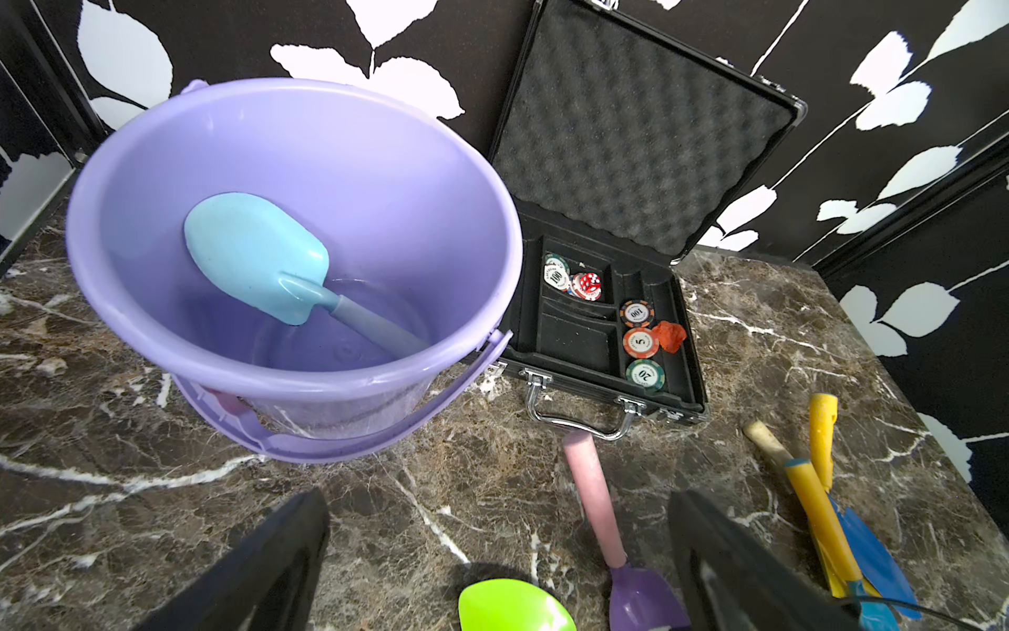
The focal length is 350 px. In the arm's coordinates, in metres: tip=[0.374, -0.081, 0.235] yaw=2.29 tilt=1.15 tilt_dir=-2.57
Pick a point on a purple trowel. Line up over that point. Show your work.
Purple trowel: pixel (646, 608)
Spot straight below the gripper: (406, 565)
Error right in the image: about 0.192 m
Error up in the image: about -0.025 m
Image right, in the arm's axes = (cos(yaw), sin(yaw)) = (cos(2.29), sin(2.29)) = (-0.659, 0.752)
Image up, in the arm's axes = (-sin(yaw), cos(yaw)) = (-0.752, -0.659)
Move = error right * image right + error up * image up = 0.192 * (-0.659, 0.752) + (-0.025) * (-0.752, -0.659) = (-0.108, 0.161) m
Goal = tip + move = (0.374, -0.081) + (-0.108, 0.161) = (0.266, 0.080) m
Distance to move = sqrt((-0.108)^2 + 0.161^2) = 0.194 m
Lined up to begin with (within 0.02 m)? 0.194 >= 0.02, so no
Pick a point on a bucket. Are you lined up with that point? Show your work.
Bucket: pixel (362, 167)
Spot straight below the gripper: (406, 565)
Error right in the image: about -0.082 m
Error up in the image: about 0.231 m
Image right, in the arm's axes = (cos(yaw), sin(yaw)) = (cos(2.29), sin(2.29)) = (-0.659, 0.752)
Image up, in the arm's axes = (-sin(yaw), cos(yaw)) = (-0.752, -0.659)
Move = error right * image right + error up * image up = -0.082 * (-0.659, 0.752) + 0.231 * (-0.752, -0.659) = (-0.120, -0.214) m
Goal = tip + move = (0.374, -0.081) + (-0.120, -0.214) = (0.254, -0.295) m
Distance to move = sqrt((-0.120)^2 + (-0.214)^2) = 0.245 m
Lined up (within 0.02 m)? 0.245 >= 0.02, so no
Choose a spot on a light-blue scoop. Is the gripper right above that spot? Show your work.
Light-blue scoop: pixel (254, 251)
Spot straight below the gripper: (406, 565)
Error right in the image: about -0.133 m
Error up in the image: about 0.151 m
Image right, in the arm's axes = (cos(yaw), sin(yaw)) = (cos(2.29), sin(2.29)) = (-0.659, 0.752)
Image up, in the arm's axes = (-sin(yaw), cos(yaw)) = (-0.752, -0.659)
Move = error right * image right + error up * image up = -0.133 * (-0.659, 0.752) + 0.151 * (-0.752, -0.659) = (-0.026, -0.200) m
Goal = tip + move = (0.374, -0.081) + (-0.026, -0.200) = (0.348, -0.281) m
Distance to move = sqrt((-0.026)^2 + (-0.200)^2) = 0.202 m
Lined up (within 0.02 m)? 0.202 >= 0.02, so no
